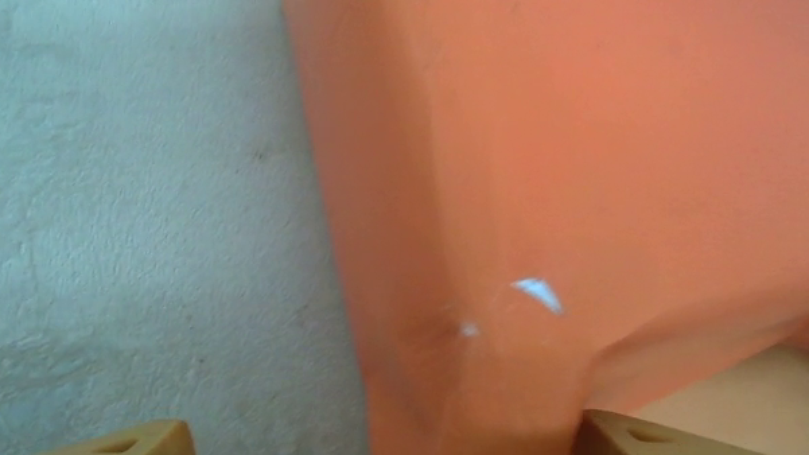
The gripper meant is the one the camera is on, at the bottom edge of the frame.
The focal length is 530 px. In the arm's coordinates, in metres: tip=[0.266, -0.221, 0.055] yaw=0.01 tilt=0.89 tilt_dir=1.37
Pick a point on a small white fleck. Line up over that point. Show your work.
Small white fleck: at (535, 287)
Where the gripper would land: (339, 447)
Error right in the image ~ 0.014 m
Error up in the image ~ 0.019 m
Image right, in the arm's axes = (cos(yaw), sin(yaw)) = (cos(0.01), sin(0.01)) = (1.000, 0.010)
Image up, in the arm's axes = (-sin(yaw), cos(yaw)) = (-0.010, 1.000)
Move = error right * image right + error up * image up = 0.014 * (1.000, 0.010) + 0.019 * (-0.010, 1.000) = (0.014, 0.019) m
Target = tip + move = (0.266, -0.221) + (0.014, 0.019) = (0.280, -0.202) m
Length of the move = sqrt(0.014**2 + 0.019**2) = 0.024 m
Lined up already (within 0.02 m)? 0.024 >= 0.02, so no
